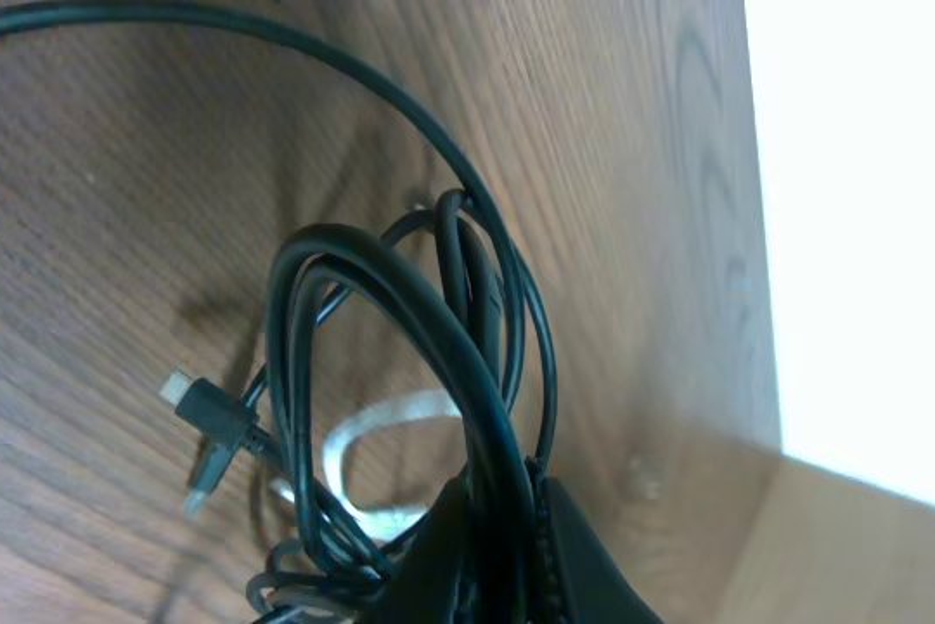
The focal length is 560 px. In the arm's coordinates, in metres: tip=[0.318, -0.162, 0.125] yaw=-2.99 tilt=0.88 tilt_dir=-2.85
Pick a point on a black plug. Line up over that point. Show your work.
Black plug: at (203, 404)
Going straight down, the gripper lands at: (175, 323)
Error right in the picture ≈ 0.002 m
Error up in the picture ≈ -0.028 m
Picture right, in the arm's axes = (cos(yaw), sin(yaw)) = (cos(-2.99), sin(-2.99)) = (-0.989, -0.151)
Picture up, in the arm's axes = (-sin(yaw), cos(yaw)) = (0.151, -0.989)
Move = error right * picture right + error up * picture up = 0.002 * (-0.989, -0.151) + (-0.028) * (0.151, -0.989) = (-0.006, 0.027) m
Target = tip + move = (0.318, -0.162) + (-0.006, 0.027) = (0.312, -0.135) m
Distance to move = sqrt((-0.006)^2 + 0.027^2) = 0.028 m
Lined up to begin with (within 0.02 m)? 0.028 >= 0.02, so no
